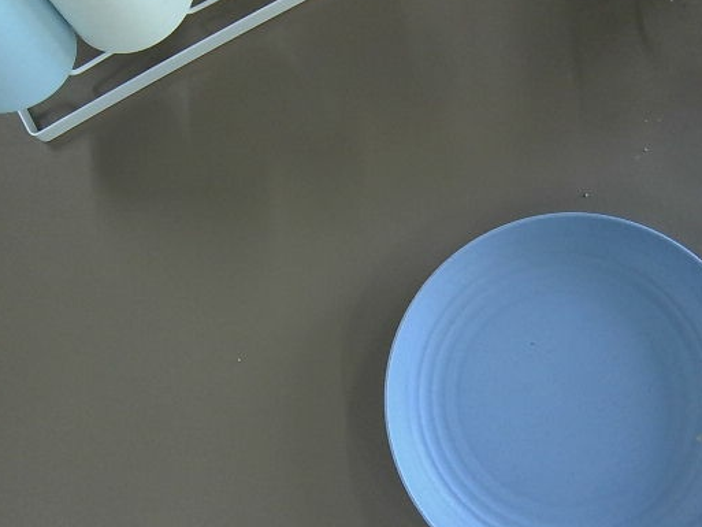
Distance of the surface at 222,13 from the lens? (Unit: inches) Roughly is fine. Reply in plain English.
Answer:
The distance from the camera to the surface at 222,13 is 17 inches.
What depth would a depth sensor at the camera report for the surface at 407,30? (Unit: inches) Roughly is fine. Reply in plain English.
Answer:
Measured from the camera, the surface at 407,30 is 17 inches away.
What distance is the surface at 89,501 from the camera at? (Unit: inches) Roughly is fine. Reply in plain English.
Answer:
Seen from the camera, the surface at 89,501 lies at a depth of 16 inches.
What's the z-distance of the surface at 682,95 from the camera? (Unit: inches) Roughly is fine. Reply in plain English.
Answer:
Relative to the camera, the surface at 682,95 sits at a depth of 16 inches.
